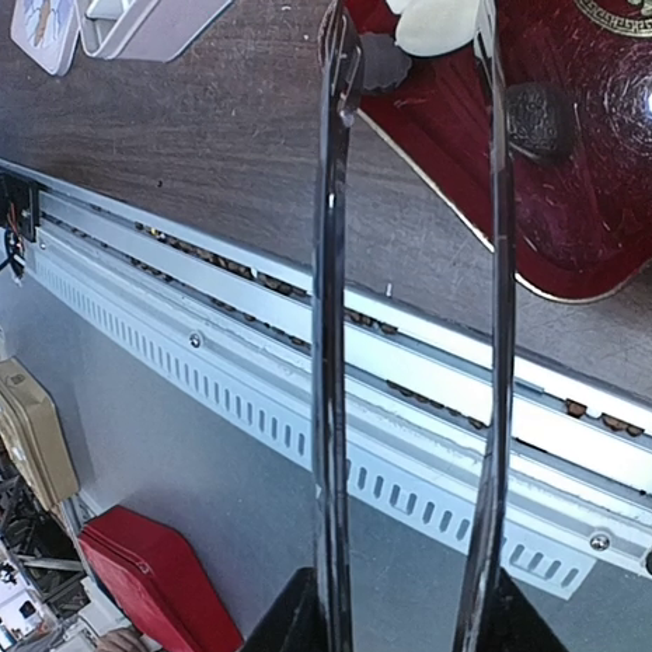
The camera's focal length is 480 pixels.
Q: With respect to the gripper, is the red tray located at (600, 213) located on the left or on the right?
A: right
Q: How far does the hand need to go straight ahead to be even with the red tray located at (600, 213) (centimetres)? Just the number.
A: 10.9
